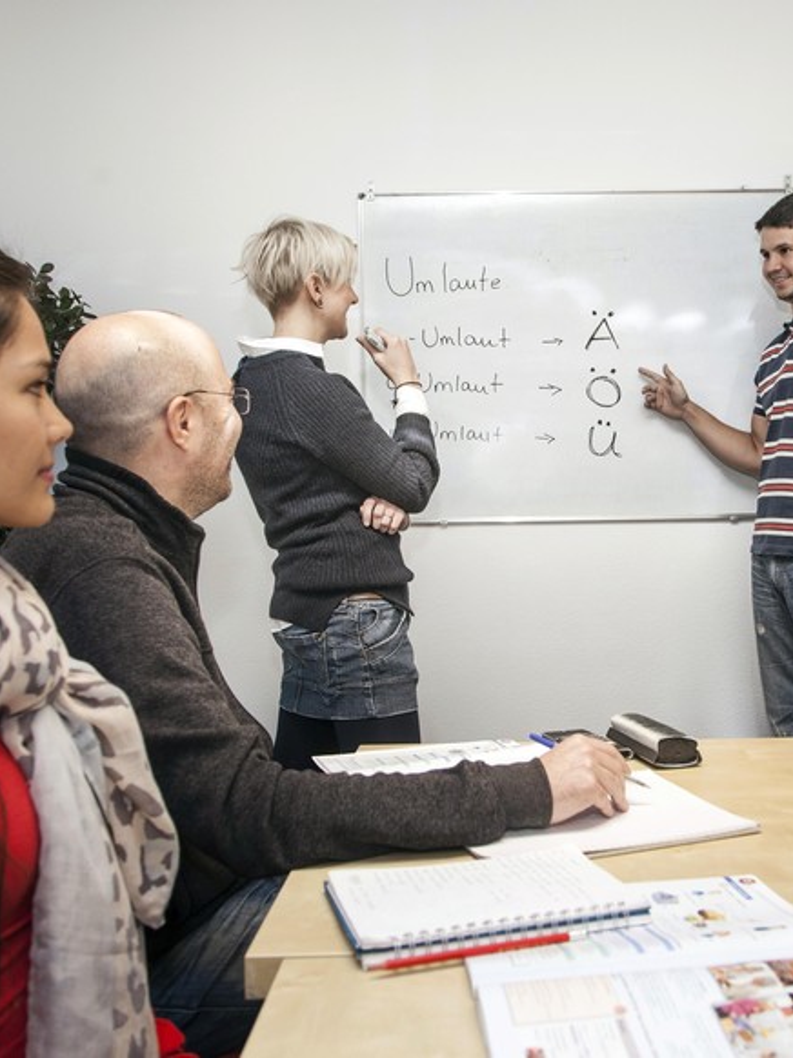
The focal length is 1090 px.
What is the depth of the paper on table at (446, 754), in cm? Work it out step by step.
Opposite edges: (317, 765), (549, 750)
True size ≈ 31.8 cm
Apparent size = √((549 - 317)² + (765 - 750)²) = 232 px
Depth = focal length × true size / apparent size = 1090 × 31.8 / 232 = 149.4 cm
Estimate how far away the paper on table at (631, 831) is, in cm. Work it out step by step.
Opposite edges: (472, 851), (747, 818)
True size ≈ 30.6 cm
Apparent size = √((747 - 472)² + (851 - 818)²) = 277 px
Depth = focal length × true size / apparent size = 1090 × 30.6 / 277 = 120.4 cm
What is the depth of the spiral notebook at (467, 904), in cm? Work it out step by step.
Opposite edges: (349, 944), (642, 892)
True size ≈ 26.2 cm
Apparent size = √((642 - 349)² + (944 - 892)²) = 298 px
Depth = focal length × true size / apparent size = 1090 × 26.2 / 298 = 95.8 cm
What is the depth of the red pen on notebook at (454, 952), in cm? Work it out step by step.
Opposite edges: (363, 968), (571, 936)
True size ≈ 17.4 cm
Apparent size = √((571 - 363)² + (968 - 936)²) = 210 px
Depth = focal length × true size / apparent size = 1090 × 17.4 / 210 = 90.3 cm
